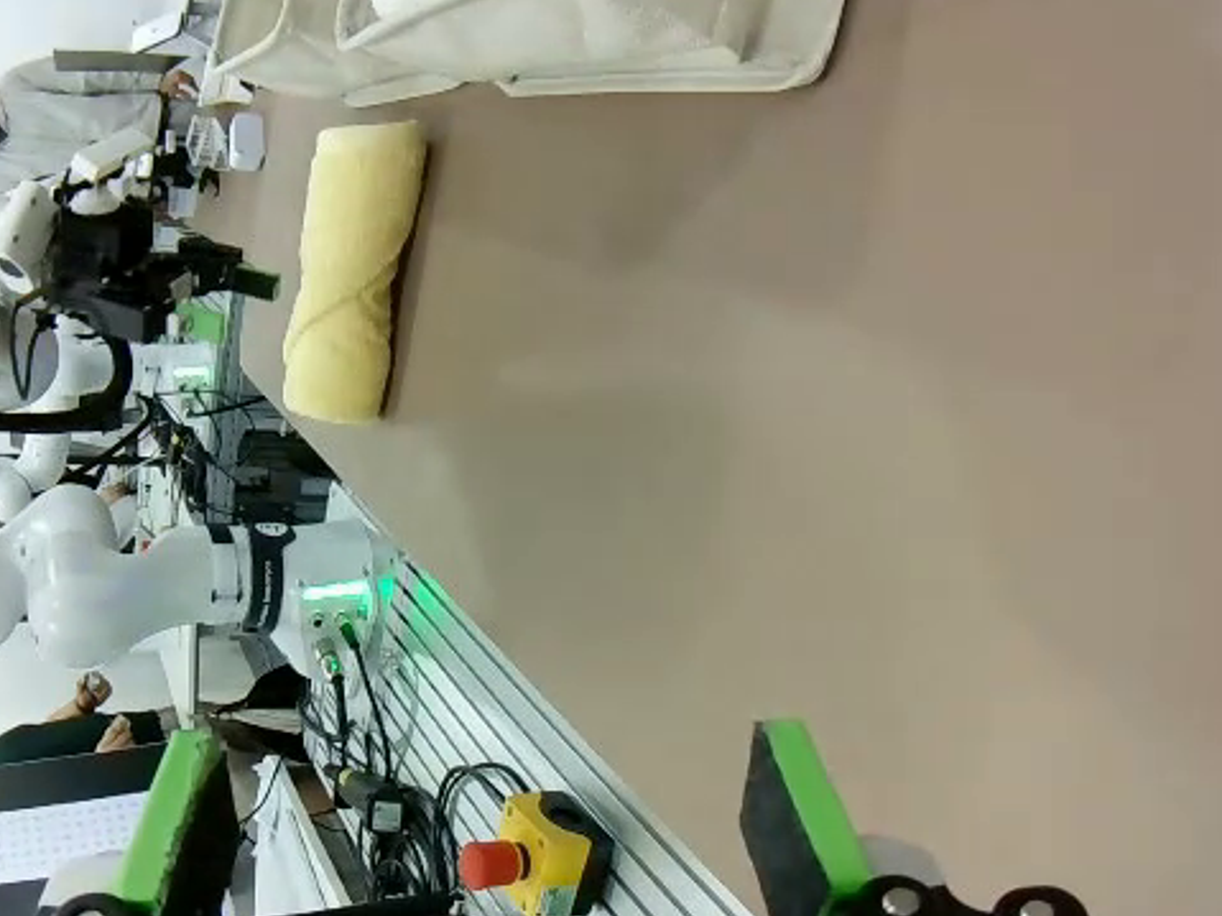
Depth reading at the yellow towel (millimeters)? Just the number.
605
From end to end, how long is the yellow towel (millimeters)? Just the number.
213
